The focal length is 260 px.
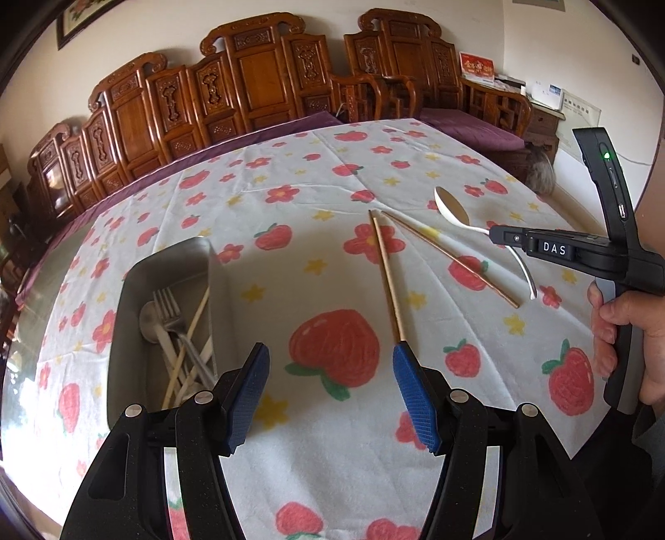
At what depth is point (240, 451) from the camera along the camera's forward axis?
162mm

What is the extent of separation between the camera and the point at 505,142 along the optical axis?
0.78 metres

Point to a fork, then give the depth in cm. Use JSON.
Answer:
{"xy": [168, 308], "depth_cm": 24.4}

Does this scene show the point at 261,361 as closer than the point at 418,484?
Yes

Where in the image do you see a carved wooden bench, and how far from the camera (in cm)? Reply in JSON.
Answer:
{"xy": [258, 83], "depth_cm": 91.3}

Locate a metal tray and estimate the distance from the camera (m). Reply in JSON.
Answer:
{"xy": [166, 254], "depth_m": 0.251}

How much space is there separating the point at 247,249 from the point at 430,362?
0.24m

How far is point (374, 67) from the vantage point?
969 millimetres

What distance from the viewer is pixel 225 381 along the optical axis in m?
0.09

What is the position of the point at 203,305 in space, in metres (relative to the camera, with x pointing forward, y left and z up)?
(0.250, 0.138, -0.025)

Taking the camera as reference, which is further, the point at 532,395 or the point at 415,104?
the point at 415,104

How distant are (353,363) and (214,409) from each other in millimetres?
148

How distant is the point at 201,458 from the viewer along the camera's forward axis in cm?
4.9

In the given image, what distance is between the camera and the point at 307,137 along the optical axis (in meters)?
0.56

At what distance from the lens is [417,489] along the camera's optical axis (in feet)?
0.43

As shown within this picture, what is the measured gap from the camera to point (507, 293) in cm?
23.0

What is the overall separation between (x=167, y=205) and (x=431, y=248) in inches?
19.49

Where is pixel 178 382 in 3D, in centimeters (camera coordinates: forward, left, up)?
(19.6, 14.4, -9.4)

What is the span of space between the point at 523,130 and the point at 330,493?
1.46 m

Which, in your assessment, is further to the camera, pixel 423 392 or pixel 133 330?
pixel 133 330
